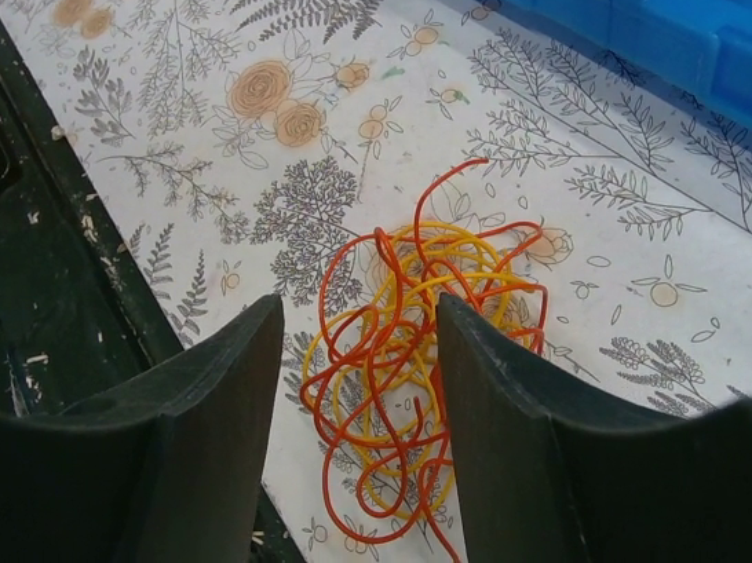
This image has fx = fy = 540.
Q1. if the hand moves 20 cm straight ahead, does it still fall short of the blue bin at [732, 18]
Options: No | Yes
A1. No

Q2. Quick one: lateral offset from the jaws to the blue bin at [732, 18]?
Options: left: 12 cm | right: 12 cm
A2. right: 12 cm

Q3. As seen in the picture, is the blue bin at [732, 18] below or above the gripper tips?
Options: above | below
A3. above

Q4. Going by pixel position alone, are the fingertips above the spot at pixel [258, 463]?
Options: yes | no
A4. yes

